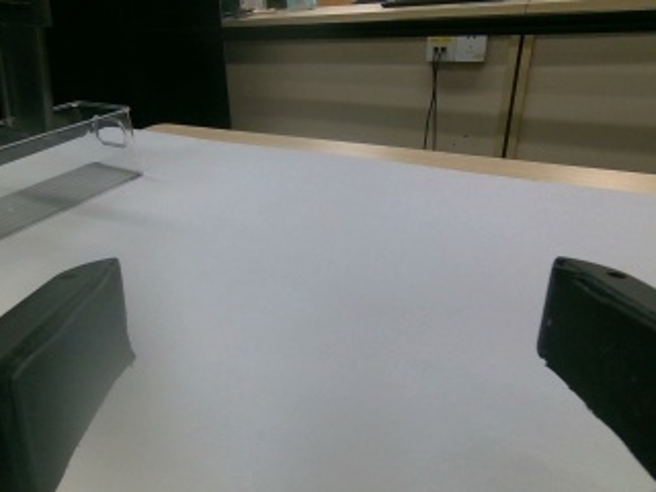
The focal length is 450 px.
is the surface at <89, 105> further away than 20 centimetres from cam
Reply YES or NO.
YES
is the surface at <242, 454> further away than 14 centimetres from cam
Reply YES or NO.
YES
is the surface at <478, 277> further away than 20 centimetres from cam
Reply YES or NO.
YES
is the surface at <357, 310> further away than 18 centimetres from cam
Reply YES or NO.
YES
is the surface at <300, 275> further away than 50 centimetres from cam
Reply YES or NO.
NO
is the surface at <476, 193> further away than 57 centimetres from cam
Reply YES or NO.
NO
How far off is the surface at <179, 173> from whoever took this picture in cm? Digits only.
47.4
